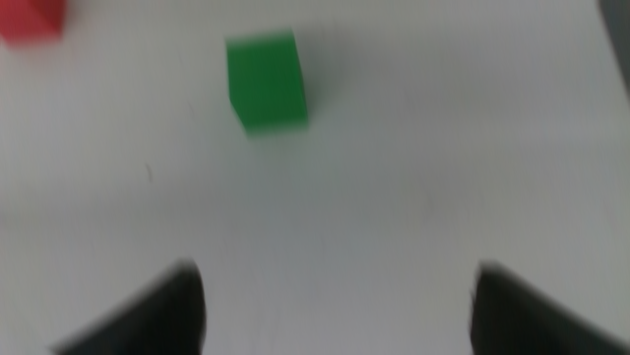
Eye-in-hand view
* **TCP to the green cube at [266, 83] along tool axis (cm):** 22.2
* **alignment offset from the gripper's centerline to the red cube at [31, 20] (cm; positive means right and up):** [-25.3, +6.4]
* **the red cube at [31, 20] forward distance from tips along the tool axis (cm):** 30.7
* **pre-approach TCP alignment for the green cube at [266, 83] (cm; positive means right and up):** [-4.3, +2.3]
